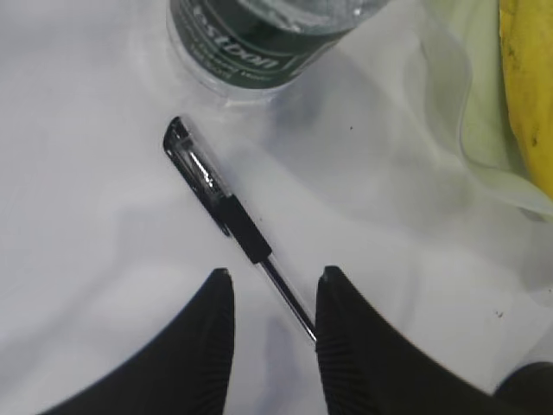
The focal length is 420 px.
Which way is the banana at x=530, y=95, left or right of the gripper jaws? Right
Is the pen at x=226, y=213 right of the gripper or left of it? Left
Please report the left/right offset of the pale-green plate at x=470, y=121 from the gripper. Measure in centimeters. Right: 10.5 centimeters
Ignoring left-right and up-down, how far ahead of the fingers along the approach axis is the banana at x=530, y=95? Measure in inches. 4.0 inches
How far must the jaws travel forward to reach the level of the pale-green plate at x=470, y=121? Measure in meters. 0.117 meters
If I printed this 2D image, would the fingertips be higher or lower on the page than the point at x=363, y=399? Higher
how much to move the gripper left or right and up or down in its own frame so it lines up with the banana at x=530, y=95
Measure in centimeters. Right: 12.4 centimeters / up: 3.1 centimeters
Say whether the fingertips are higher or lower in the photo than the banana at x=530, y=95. Lower
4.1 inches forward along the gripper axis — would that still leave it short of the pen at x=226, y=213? No
